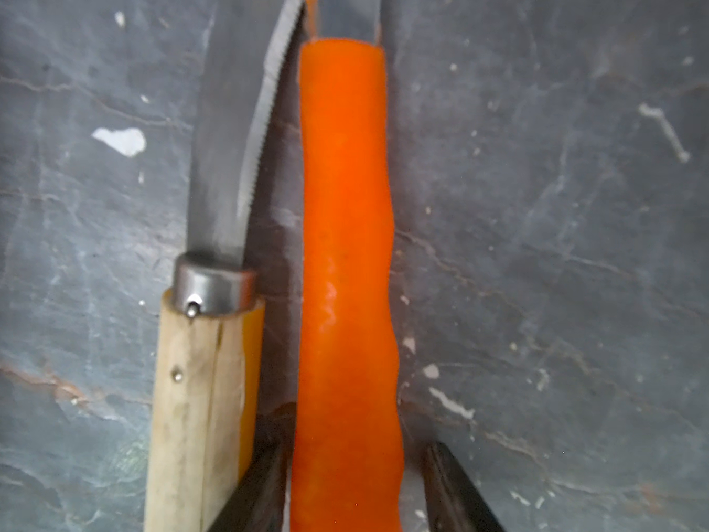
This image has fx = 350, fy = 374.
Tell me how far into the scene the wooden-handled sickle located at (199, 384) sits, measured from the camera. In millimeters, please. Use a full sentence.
In this image, the depth of the wooden-handled sickle located at (199, 384) is roughly 71 mm.
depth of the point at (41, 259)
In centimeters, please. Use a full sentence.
The point at (41, 259) has a depth from the camera of 8.7 cm.
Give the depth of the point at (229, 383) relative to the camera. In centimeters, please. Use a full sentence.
From the lens, the point at (229, 383) is about 7.3 cm away.
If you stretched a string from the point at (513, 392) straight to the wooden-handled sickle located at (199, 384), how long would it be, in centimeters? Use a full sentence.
The distance of the point at (513, 392) from the wooden-handled sickle located at (199, 384) is about 7.5 cm.
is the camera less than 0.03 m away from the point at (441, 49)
no
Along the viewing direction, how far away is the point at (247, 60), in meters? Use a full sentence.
The range from the camera to the point at (247, 60) is 0.071 m.
